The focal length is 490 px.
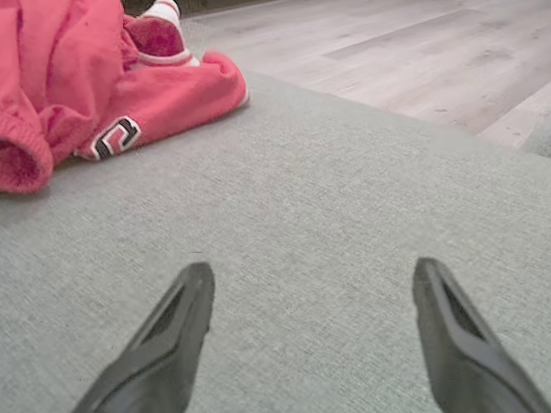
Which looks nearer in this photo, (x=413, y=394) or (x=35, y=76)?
(x=413, y=394)

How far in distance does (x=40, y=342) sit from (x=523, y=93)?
5.345ft

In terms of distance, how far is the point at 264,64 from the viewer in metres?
1.736

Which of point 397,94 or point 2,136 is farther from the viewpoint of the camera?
point 397,94

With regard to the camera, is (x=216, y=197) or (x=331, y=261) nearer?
(x=331, y=261)

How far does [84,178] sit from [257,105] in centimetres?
16.1

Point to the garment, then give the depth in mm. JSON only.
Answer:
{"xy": [35, 82], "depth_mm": 320}

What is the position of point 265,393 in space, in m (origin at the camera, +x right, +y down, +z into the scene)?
(-0.004, 0.068, 0.176)

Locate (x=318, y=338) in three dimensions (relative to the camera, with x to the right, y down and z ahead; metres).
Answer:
(0.017, 0.053, 0.195)

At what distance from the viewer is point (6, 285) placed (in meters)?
0.236

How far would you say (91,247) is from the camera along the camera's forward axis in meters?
0.255

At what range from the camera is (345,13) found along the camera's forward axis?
2416mm

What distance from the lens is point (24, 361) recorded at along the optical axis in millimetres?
199

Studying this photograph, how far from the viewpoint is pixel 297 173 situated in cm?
31.0

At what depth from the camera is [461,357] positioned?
0.076m

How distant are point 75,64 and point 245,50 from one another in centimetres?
163.0

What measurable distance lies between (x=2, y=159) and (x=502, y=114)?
4.456 feet

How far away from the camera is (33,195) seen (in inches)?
11.87
